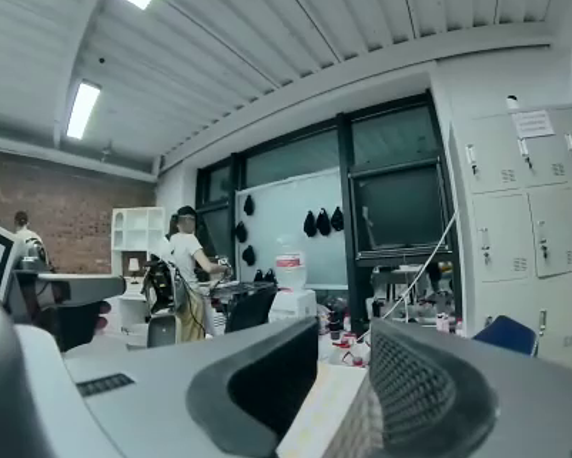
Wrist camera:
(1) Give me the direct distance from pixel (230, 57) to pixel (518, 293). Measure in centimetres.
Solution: My estimate is 279.5 cm.
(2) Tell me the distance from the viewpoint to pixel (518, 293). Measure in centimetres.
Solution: Looks like 62.7 cm.
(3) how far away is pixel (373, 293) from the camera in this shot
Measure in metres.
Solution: About 1.939 m.
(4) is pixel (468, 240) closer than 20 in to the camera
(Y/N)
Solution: N.
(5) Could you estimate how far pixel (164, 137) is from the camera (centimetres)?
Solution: I'd estimate 324.0 cm.
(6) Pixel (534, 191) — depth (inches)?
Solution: Roughly 22.8 in.
